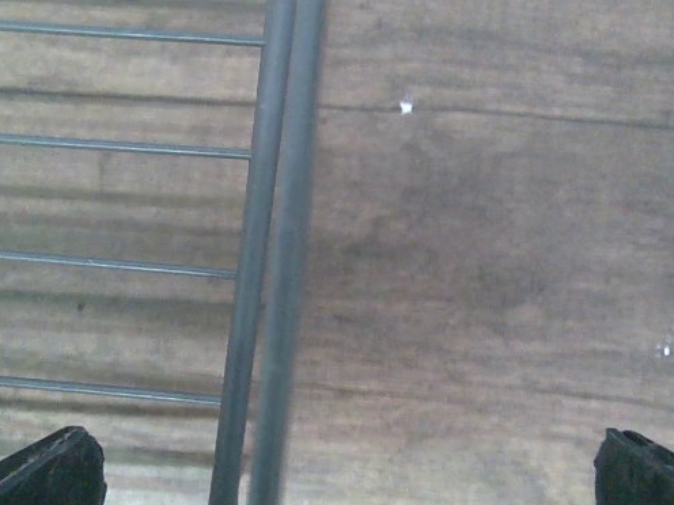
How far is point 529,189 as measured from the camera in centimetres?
15.8

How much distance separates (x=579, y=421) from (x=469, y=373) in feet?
0.114

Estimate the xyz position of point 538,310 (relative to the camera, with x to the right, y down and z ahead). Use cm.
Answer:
(5.9, 1.7, 15.3)

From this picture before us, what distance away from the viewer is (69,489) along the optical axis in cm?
8.4

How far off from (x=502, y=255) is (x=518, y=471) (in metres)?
0.062

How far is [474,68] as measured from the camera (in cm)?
16.2

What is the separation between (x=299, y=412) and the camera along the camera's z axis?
0.149 metres

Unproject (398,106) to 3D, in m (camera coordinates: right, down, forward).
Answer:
(0.019, -0.044, 0.160)

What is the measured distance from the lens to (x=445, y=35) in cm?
16.3

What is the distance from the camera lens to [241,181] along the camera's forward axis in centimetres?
15.7

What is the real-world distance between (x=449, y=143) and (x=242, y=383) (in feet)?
0.304

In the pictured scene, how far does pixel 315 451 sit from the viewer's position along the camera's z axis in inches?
5.82

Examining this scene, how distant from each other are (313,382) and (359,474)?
29 millimetres

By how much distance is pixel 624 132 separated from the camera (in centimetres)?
16.0

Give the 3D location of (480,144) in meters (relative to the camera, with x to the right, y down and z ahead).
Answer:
(0.043, -0.032, 0.159)

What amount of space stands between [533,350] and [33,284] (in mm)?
146

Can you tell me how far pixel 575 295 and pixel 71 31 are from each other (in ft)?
0.558

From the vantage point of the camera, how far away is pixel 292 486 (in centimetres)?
14.7
